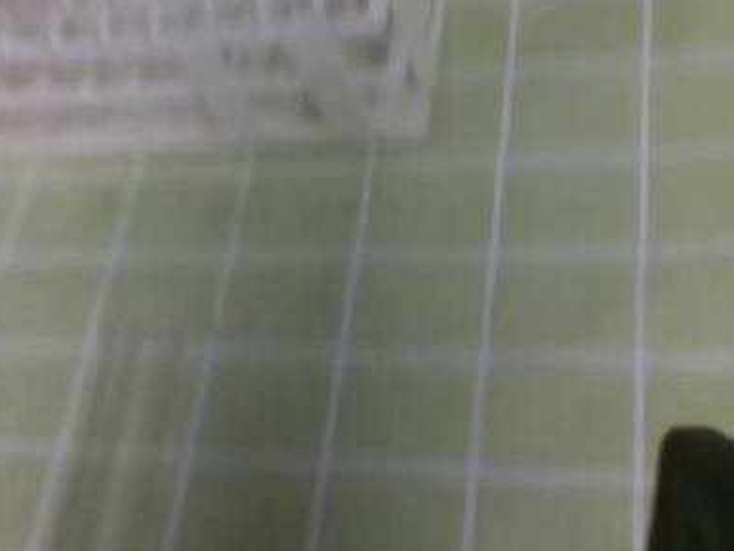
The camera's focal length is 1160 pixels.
Relative to the camera, the surface at (639, 176) sits at a depth of 398 mm.
The distance between the lens and the surface at (408, 273) is 400 mm.
The actual distance between the surface at (637, 21) and the surface at (408, 273) is close to 128 mm.
The distance from the camera to the surface at (197, 494) is 377 mm.
The surface at (365, 88) sits 403 mm from the camera.
Along the camera's viewing axis, the surface at (330, 52) is 390 mm out.
From where the picture was taken, the surface at (256, 107) is about 424 mm away.
Looking through the camera, the surface at (637, 21) is about 431 mm away.
